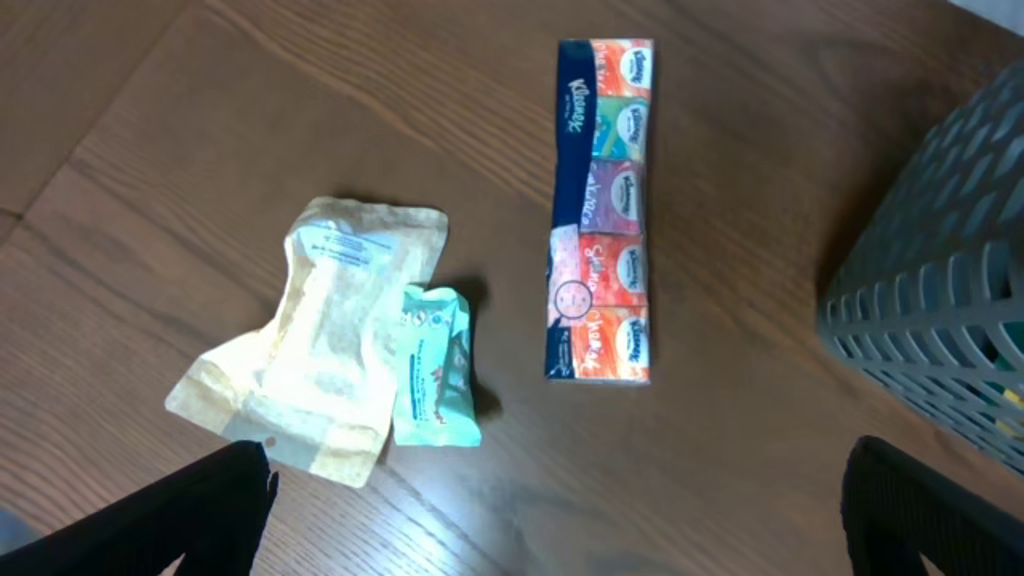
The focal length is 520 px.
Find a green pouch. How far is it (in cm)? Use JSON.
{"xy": [436, 418], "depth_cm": 38.0}
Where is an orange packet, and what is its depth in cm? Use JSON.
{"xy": [610, 336], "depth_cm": 37.0}
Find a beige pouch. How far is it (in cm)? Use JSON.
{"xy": [290, 389], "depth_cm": 40.2}
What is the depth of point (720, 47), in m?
0.463
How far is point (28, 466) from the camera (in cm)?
43.6
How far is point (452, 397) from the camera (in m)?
0.389
